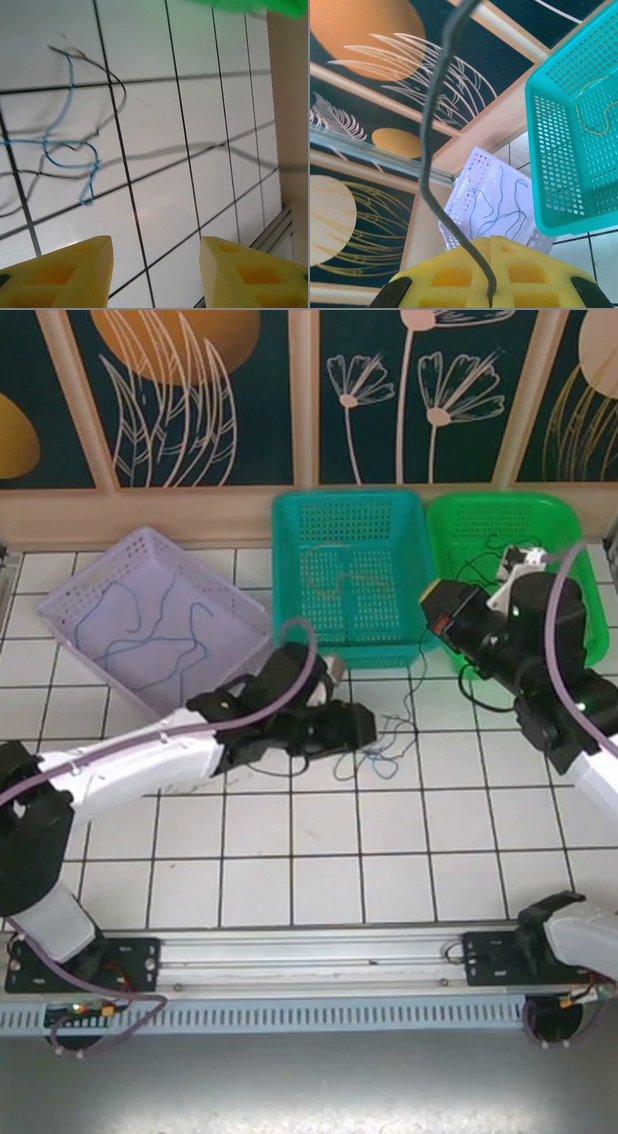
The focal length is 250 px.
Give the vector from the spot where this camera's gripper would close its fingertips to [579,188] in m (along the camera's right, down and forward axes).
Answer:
(0.198, 0.026, 0.345)

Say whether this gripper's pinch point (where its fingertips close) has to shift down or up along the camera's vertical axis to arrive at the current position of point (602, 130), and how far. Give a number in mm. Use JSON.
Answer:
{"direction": "up", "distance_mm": 79}

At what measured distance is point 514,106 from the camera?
2.124ft

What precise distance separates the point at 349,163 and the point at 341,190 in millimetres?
92

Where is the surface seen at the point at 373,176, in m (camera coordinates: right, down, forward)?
(-0.300, 0.076, 0.871)

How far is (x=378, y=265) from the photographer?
0.767 meters

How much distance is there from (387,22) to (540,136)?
0.361 m

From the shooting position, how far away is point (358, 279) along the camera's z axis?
0.726 m

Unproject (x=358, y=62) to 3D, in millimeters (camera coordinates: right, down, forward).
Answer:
(-235, -203, 582)

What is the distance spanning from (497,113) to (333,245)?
585mm

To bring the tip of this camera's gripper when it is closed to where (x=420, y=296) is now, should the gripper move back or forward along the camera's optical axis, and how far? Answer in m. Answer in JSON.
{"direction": "back", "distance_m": 0.035}

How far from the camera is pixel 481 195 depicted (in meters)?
0.734

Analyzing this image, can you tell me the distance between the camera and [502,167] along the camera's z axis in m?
0.658

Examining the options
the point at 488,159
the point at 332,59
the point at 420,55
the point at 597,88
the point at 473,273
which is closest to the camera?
the point at 473,273

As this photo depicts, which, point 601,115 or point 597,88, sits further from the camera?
point 597,88

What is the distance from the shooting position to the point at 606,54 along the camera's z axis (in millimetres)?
455

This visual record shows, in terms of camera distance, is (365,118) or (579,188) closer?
(579,188)

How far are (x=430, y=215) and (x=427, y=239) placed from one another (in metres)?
0.081

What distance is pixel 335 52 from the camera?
56.7 cm

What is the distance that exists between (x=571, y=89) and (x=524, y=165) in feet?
0.677

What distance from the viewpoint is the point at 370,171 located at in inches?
34.34

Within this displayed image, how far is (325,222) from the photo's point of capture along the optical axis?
74.3 cm

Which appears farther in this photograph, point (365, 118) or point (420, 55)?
point (365, 118)

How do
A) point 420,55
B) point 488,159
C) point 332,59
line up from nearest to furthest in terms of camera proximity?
point 420,55 → point 332,59 → point 488,159

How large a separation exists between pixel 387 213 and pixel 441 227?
23.4 centimetres

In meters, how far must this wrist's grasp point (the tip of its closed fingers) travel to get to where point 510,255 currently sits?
0.020

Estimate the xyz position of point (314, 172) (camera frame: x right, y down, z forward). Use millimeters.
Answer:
(-442, 54, 782)
